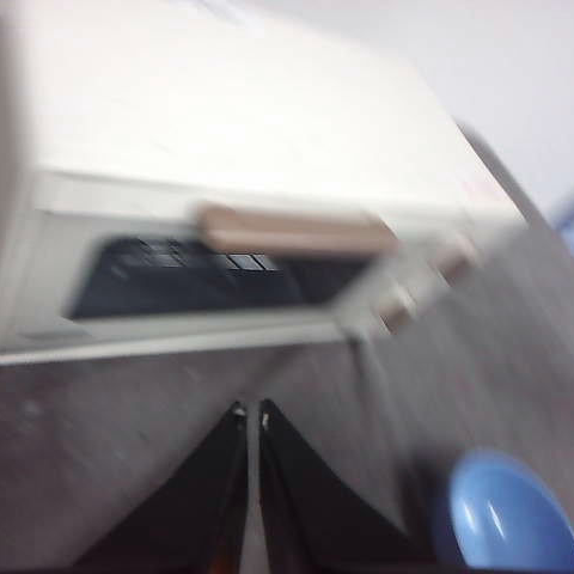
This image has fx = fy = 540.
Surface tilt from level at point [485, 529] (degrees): 18
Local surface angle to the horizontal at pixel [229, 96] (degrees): 0
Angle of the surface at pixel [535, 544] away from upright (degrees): 33
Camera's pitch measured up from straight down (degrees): 49
